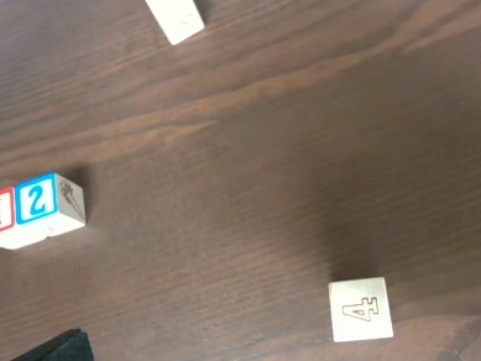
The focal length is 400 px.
Give me the width of the block near (357,296), please. Give it in millimetres. Answer in a sentence. Answer: The real-world width of the block near (357,296) is close to 29 millimetres.
Range to the cube near (31,210) in millimetres? Answer in a sentence. Answer: The estimated depth of the cube near (31,210) from the camera is 254 millimetres.
I want to know how far the cube near (31,210) is from the block near (357,296). Give it in millimetres. Answer in a sentence. Answer: The distance of the cube near (31,210) from the block near (357,296) is about 209 millimetres.
